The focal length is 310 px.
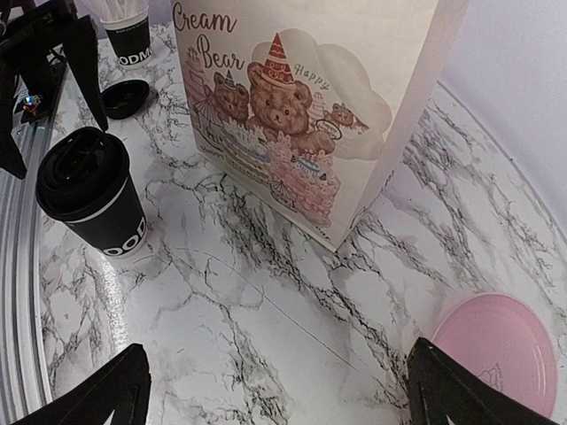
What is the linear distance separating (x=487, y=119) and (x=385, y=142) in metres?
0.455

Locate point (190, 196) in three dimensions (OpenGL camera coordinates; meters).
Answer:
(-0.097, 0.016, -0.339)

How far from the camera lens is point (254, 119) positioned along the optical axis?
0.243 meters

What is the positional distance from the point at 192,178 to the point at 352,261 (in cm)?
20.5

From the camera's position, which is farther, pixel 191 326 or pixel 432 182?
pixel 432 182

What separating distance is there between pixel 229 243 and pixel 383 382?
0.204 m

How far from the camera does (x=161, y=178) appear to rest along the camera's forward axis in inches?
13.77

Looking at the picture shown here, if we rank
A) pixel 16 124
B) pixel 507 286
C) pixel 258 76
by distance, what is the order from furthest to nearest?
pixel 16 124
pixel 507 286
pixel 258 76

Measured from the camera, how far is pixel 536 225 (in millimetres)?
346

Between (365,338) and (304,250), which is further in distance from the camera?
(304,250)

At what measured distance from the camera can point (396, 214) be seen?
34.0 centimetres

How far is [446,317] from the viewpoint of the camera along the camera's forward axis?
251 mm

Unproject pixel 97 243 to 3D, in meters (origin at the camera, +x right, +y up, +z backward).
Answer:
(-0.163, -0.031, -0.246)

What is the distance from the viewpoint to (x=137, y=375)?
8.4 cm

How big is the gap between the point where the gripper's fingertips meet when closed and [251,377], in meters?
0.175

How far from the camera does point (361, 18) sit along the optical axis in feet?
0.430

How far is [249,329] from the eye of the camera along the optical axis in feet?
0.865

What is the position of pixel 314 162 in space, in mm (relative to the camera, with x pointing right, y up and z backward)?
(30, 37, -232)

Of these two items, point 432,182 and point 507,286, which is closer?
point 507,286

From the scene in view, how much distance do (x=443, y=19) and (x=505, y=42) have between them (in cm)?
43.4

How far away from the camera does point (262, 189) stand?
1.070 ft

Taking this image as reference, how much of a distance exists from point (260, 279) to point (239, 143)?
13.1cm

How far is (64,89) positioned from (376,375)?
2.174 ft

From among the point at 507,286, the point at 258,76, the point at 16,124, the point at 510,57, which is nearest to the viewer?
the point at 258,76

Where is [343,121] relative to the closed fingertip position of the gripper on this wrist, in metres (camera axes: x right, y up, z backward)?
(0.042, 0.109, -0.095)

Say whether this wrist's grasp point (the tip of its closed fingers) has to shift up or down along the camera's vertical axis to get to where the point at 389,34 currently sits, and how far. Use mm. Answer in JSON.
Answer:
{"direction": "up", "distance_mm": 140}

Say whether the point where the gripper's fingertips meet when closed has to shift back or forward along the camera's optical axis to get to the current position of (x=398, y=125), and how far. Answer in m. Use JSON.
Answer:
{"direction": "forward", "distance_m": 0.082}
